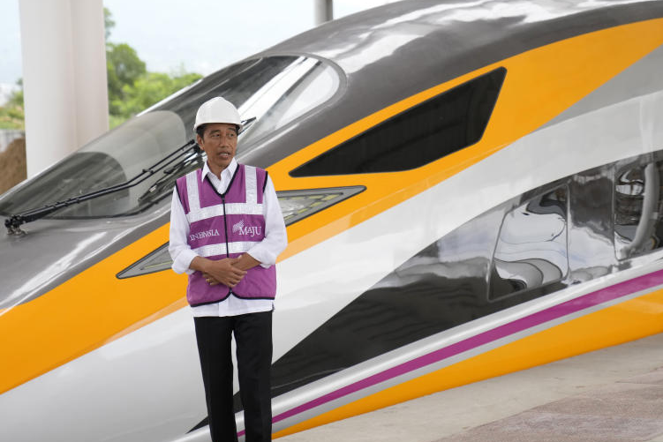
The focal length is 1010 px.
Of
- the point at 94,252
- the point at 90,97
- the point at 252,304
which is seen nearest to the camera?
the point at 252,304

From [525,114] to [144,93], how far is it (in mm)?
66528

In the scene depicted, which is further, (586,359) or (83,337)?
(586,359)

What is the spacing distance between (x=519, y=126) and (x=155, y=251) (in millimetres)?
2181

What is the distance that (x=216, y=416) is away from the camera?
11.4 ft

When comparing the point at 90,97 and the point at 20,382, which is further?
the point at 90,97

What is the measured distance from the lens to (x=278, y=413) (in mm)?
4434

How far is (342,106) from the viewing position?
4.92 metres

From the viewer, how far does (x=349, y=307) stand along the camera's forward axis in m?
4.64

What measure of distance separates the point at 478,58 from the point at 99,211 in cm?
214

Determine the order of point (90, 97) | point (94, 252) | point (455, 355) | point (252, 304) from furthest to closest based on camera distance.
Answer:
point (90, 97) > point (455, 355) > point (94, 252) > point (252, 304)

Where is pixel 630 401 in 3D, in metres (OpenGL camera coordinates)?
(1.34, -0.81, -4.47)

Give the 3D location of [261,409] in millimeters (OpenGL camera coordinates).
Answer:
(-241, -652, -3461)

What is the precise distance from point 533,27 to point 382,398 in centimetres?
229

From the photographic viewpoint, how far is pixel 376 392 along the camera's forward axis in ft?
15.6

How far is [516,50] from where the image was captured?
5.50 meters

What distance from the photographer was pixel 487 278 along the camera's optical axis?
5.19 metres

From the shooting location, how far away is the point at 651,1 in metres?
6.28

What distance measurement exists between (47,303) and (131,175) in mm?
1071

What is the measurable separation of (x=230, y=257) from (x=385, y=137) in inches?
67.6

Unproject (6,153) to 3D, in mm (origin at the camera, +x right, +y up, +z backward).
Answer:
(-8372, 1750, -26029)

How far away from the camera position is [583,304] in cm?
573

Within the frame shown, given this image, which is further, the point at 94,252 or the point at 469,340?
the point at 469,340
